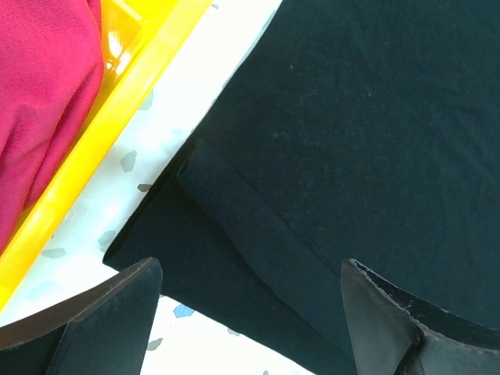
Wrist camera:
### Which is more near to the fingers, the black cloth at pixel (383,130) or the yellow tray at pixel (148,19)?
The yellow tray

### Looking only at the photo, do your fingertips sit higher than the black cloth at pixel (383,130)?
No

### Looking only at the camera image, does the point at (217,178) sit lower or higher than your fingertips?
Higher

